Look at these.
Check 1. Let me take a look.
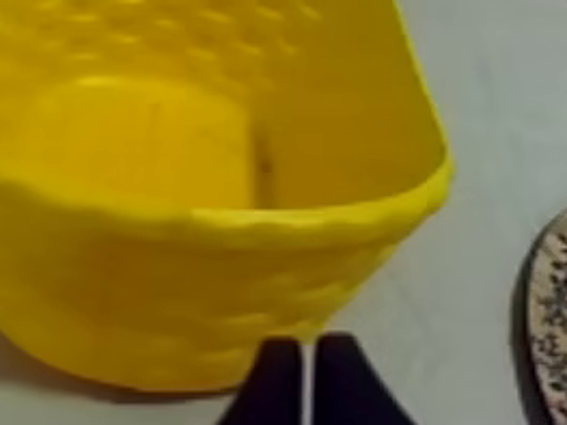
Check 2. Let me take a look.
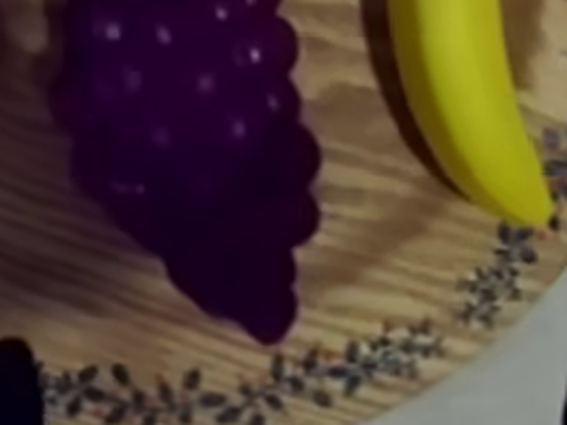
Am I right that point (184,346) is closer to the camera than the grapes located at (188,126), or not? No
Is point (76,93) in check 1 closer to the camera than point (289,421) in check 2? No
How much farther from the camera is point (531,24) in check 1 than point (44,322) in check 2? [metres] 0.394 m
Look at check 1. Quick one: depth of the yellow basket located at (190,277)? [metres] ~0.256 m
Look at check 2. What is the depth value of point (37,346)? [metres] ~0.265 m
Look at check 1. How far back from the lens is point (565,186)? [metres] ~0.501 m
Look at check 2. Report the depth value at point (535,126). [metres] ~0.270 m
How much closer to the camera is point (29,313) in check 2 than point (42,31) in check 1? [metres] 0.155 m
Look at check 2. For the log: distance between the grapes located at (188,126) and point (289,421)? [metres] ~0.124 m
